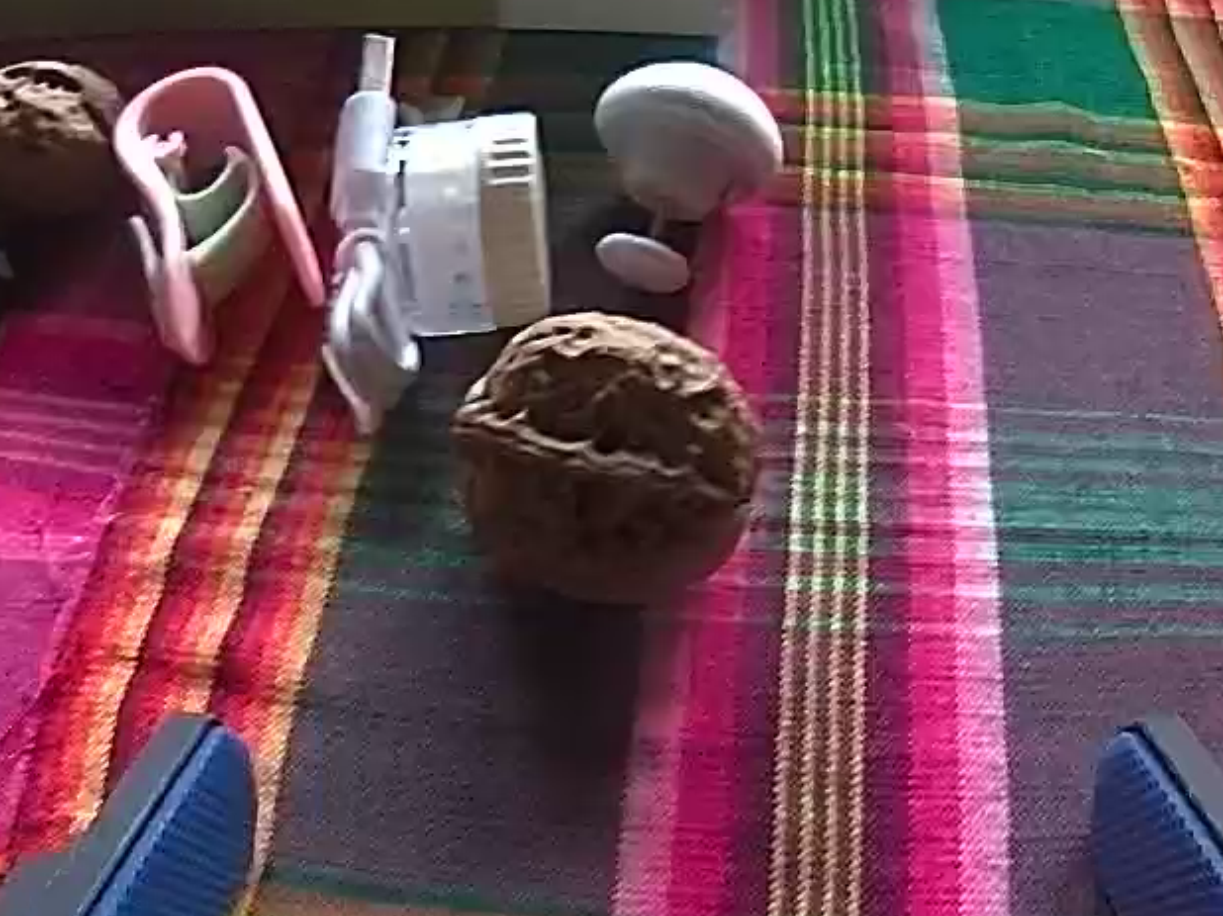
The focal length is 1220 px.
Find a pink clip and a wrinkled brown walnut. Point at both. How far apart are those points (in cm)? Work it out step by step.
Pink clip: pixel (192, 119), depth ≈ 16.9 cm
Wrinkled brown walnut: pixel (610, 442), depth ≈ 11.9 cm
Offset across the image ≈ 8.0 cm
Depth offset = 16.9 − 11.9 = 5.0 cm
Distance = √(offset across the image² + depth offset²) = √(8.0² + 5.0²) = 9.4 cm
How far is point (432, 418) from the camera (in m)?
0.151
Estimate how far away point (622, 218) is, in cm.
17.3
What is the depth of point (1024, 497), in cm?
14.3
